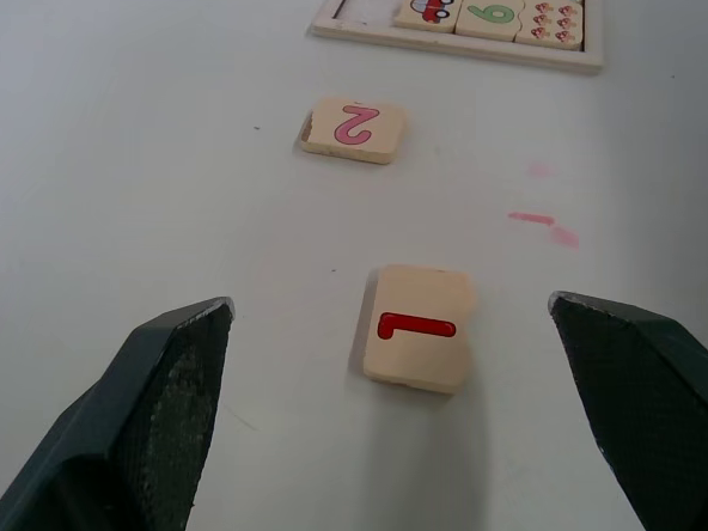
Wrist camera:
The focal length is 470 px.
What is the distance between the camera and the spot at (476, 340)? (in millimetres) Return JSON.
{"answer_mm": 130}
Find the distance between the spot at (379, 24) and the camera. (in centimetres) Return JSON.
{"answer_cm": 21.1}
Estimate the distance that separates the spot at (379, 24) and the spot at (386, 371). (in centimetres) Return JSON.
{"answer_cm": 16.3}
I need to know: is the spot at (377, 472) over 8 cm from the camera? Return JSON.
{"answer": true}
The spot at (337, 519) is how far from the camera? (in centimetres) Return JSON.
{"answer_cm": 10.6}
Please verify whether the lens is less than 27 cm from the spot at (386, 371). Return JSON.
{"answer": true}
